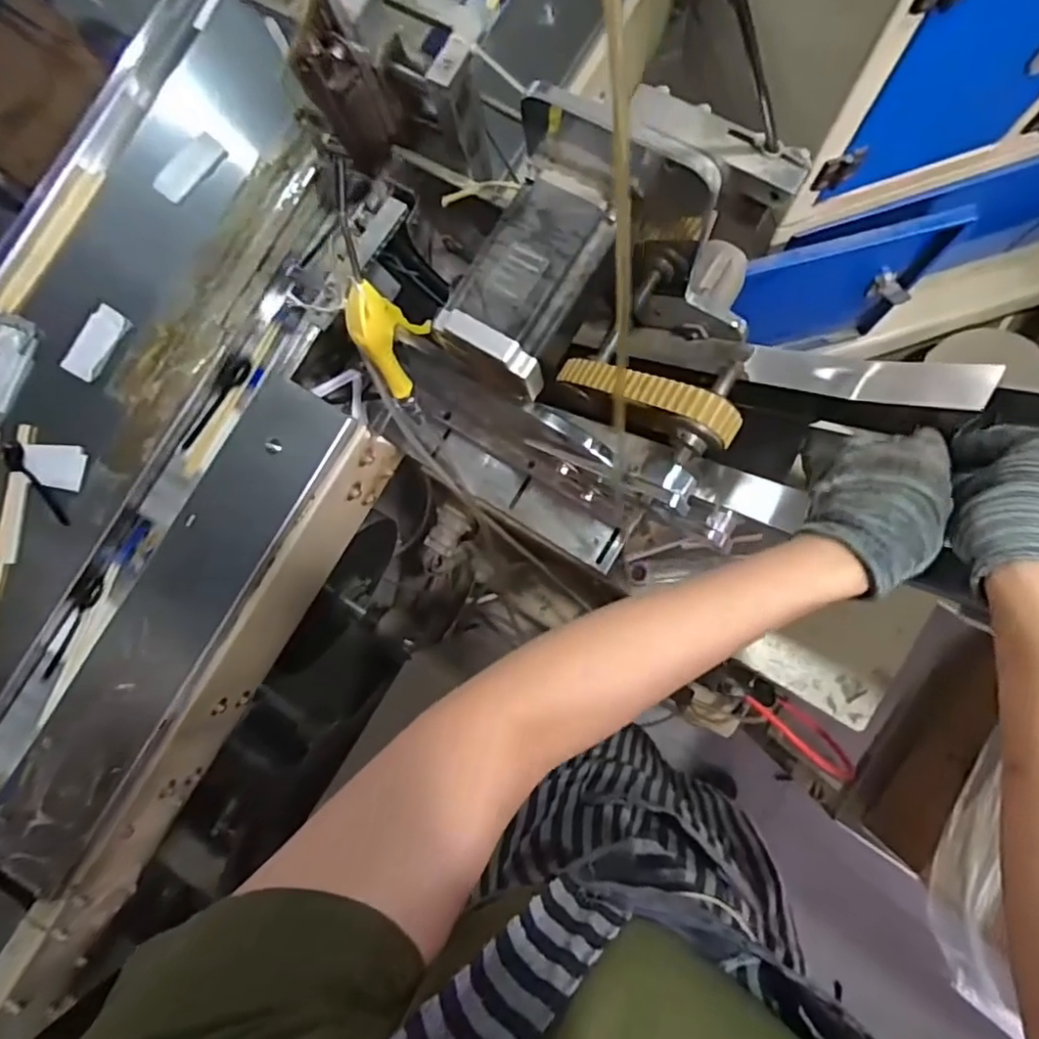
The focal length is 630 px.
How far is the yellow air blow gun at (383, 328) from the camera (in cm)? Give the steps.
Edge pixels: (354, 280), (407, 400)
Actual size ≈ 12.0 cm
Size in the image = √((407 − 354)² + (400 − 280)²) = 131 px
Distance from the camera = focal length × actual size / size in the image = 630 × 12.0 / 131 = 57.7 cm
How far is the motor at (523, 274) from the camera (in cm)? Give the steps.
Edge pixels: (583, 189), (472, 362)
Actual size ≈ 15.8 cm
Size in the image = √((583 − 472)² + (362 − 189)²) = 206 px
Distance from the camera = focal length × actual size / size in the image = 630 × 15.8 / 206 = 48.3 cm
